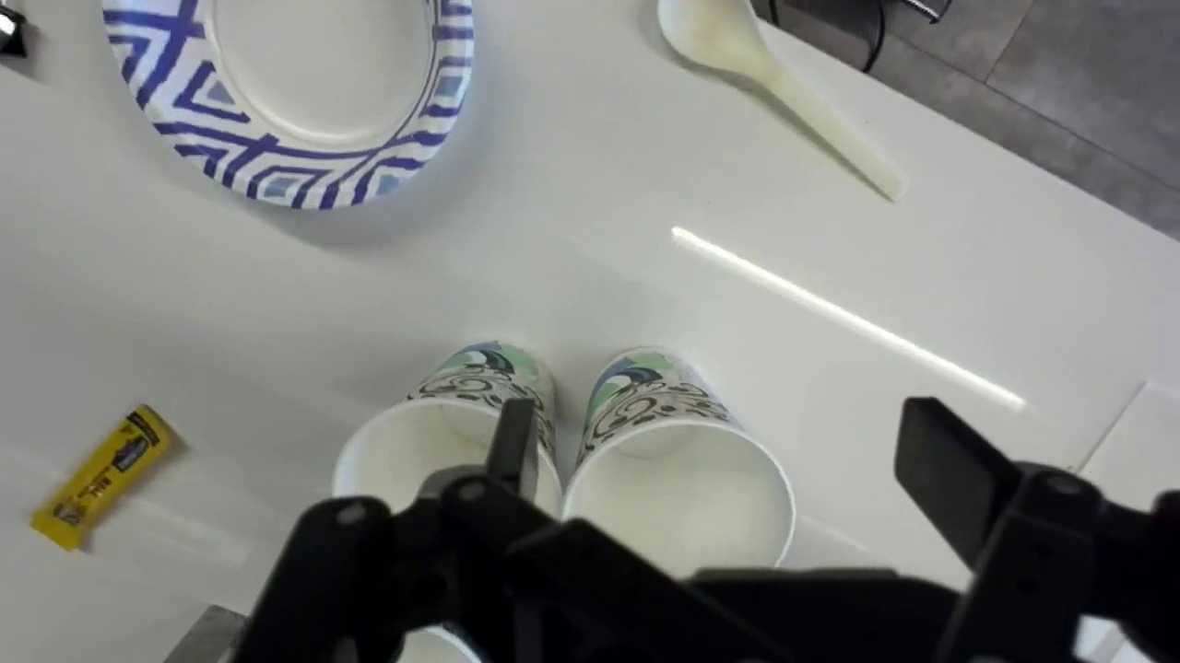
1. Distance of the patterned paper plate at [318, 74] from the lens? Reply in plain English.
Somewhere near 30.8 cm.
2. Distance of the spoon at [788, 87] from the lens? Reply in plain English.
Somewhere near 30.3 cm.
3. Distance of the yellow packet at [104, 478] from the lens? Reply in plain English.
Somewhere near 37.3 cm.
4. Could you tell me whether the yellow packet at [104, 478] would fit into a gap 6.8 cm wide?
yes
